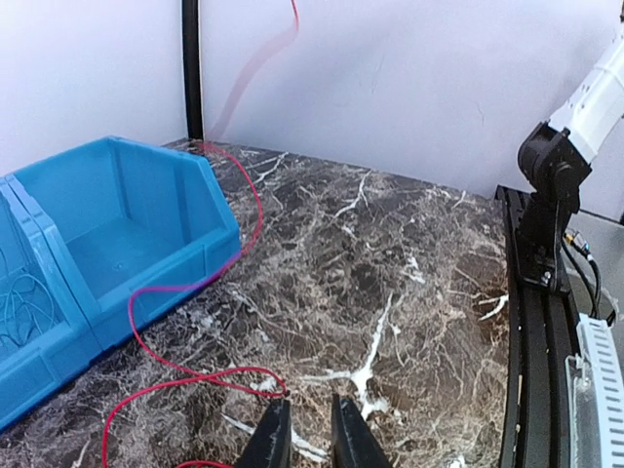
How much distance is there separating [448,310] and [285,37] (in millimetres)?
613

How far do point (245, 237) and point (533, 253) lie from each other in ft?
1.144

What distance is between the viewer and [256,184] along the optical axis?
51.1 cm

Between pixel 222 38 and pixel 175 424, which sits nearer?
pixel 175 424

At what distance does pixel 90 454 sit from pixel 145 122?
27.75 inches

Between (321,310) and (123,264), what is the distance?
0.214 meters

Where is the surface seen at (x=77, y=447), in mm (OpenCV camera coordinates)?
(-149, 139, 154)

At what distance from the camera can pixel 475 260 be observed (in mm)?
348

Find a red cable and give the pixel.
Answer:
(196, 379)

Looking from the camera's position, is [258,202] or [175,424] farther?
[258,202]

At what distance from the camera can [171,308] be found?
276 millimetres

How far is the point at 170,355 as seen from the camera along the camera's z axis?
0.233 m

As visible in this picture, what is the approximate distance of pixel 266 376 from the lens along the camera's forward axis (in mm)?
223

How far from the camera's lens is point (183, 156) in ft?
0.933

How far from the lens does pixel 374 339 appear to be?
0.835 ft

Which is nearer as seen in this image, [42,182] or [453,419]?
[453,419]

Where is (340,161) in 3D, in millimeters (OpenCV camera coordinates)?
(78, -157, 695)

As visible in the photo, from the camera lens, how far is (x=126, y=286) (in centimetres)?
21.6
